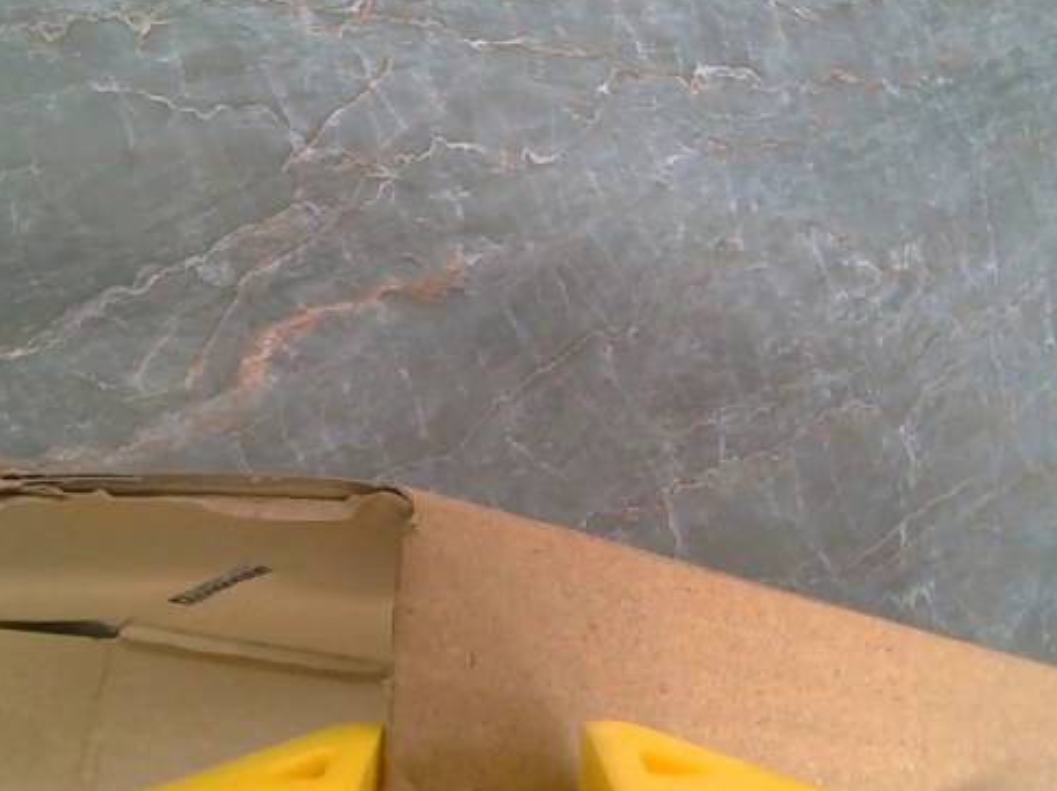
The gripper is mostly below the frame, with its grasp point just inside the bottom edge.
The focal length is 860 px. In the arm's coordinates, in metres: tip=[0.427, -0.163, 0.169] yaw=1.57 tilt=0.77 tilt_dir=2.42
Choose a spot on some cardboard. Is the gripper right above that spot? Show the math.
Cardboard: pixel (537, 628)
Where the gripper would land: (481, 761)
Gap right in the image ≈ 0.011 m
Gap up in the image ≈ 0.013 m
Image right, in the arm's axes = (cos(yaw), sin(yaw)) = (cos(1.57), sin(1.57)) = (0.001, 1.000)
Image up, in the arm's axes = (-sin(yaw), cos(yaw)) = (-1.000, 0.001)
Move = gap right · image right + gap up · image up = 0.011 · (0.001, 1.000) + 0.013 · (-1.000, 0.001) = (-0.013, 0.011) m
Goal = tip + move = (0.427, -0.163) + (-0.013, 0.011) = (0.414, -0.152) m
Distance to move = √((-0.013)² + 0.011²) = 0.017 m
Lined up (within 0.02 m)? 0.017 < 0.02, so yes
